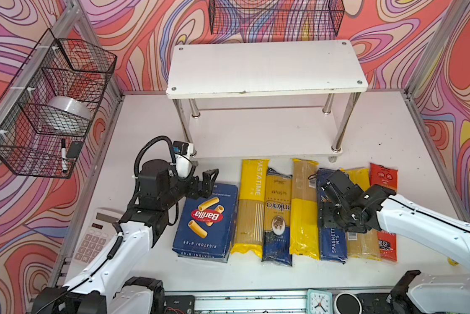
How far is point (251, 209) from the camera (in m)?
0.90
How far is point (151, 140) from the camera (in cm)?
63.2
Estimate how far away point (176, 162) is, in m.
0.74
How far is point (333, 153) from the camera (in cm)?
98.8
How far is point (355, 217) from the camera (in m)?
0.63
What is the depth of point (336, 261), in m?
0.81
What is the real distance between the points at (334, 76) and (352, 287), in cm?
55.3
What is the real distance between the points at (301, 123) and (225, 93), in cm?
40.8
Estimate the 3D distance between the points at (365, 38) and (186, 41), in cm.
64.9
